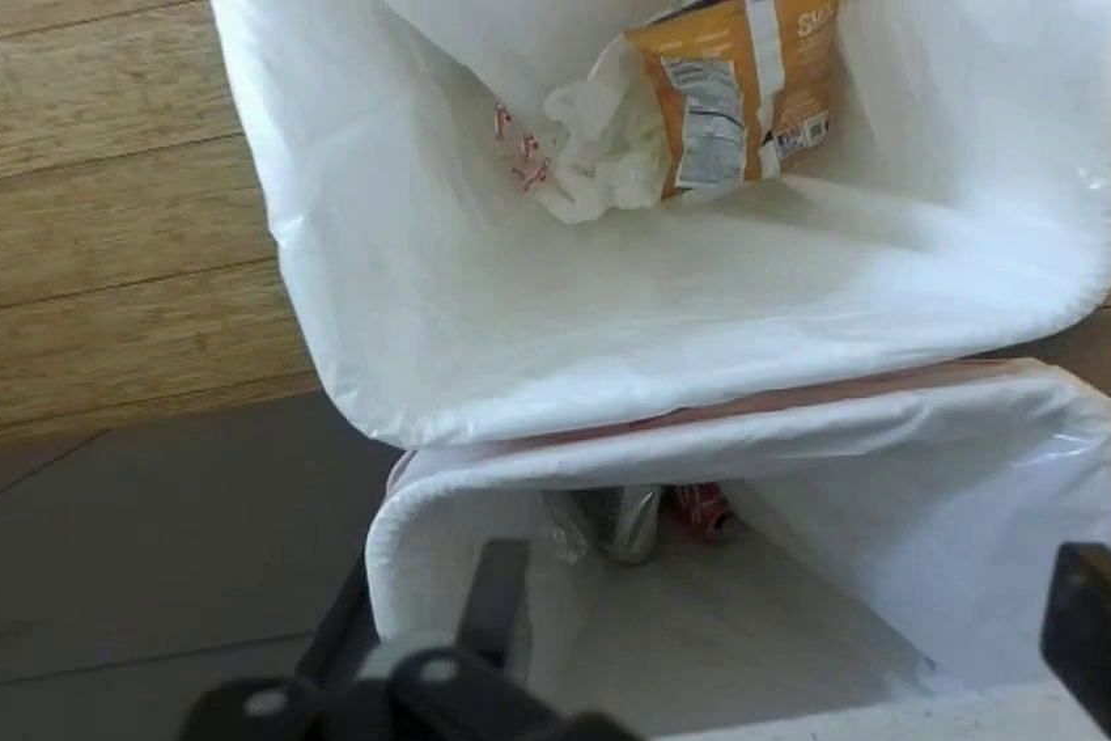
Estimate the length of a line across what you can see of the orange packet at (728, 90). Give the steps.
Physical size ~ 12.3 cm
Edges: (661, 107), (833, 65)
Apparent size = sqrt((833 - 661)**2 + (107 - 65)**2) = 177 px
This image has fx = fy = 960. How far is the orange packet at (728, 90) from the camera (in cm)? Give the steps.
Distance = focal length * physical size / apparent size = 960 * 12.3 / 177 = 66.7 cm
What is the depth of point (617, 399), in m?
0.454
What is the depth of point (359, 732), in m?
0.112
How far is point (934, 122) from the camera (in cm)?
53.9
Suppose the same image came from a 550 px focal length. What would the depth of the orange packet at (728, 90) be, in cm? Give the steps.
Distance = focal length * physical size / apparent size = 550 * 12.3 / 177 = 38.2 cm
